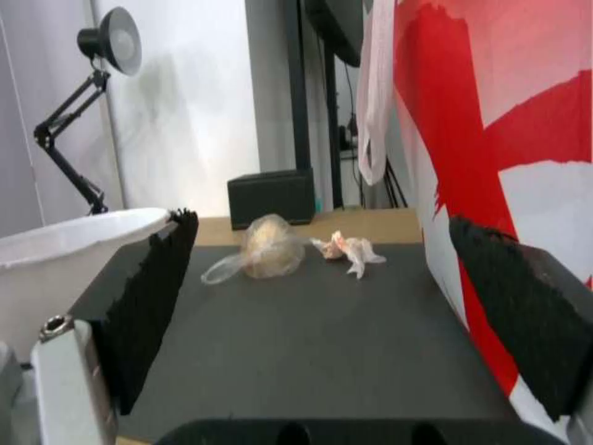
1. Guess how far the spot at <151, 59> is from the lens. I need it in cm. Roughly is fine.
96cm
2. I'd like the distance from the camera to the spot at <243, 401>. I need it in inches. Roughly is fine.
10in
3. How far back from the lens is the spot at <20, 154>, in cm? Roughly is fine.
109cm
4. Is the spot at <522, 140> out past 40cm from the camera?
nope
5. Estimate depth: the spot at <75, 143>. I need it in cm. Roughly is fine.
105cm
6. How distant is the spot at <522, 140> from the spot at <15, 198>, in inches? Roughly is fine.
57in
